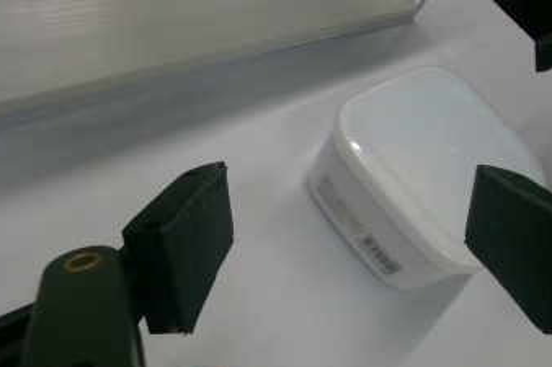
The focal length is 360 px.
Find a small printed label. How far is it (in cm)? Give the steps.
Position in the image: (391, 266)
Edges: (320, 183), (393, 273)
Apparent span = √((393 - 320)² + (273 - 183)²) = 116 px
True span ≈ 6.6 cm
Depth = focal length × true span / apparent span = 360 × 6.6 / 116 = 20.5 cm
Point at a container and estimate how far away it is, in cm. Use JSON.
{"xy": [417, 131], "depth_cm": 19.8}
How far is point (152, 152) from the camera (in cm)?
20.2
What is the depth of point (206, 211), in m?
0.09
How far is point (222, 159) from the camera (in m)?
0.22
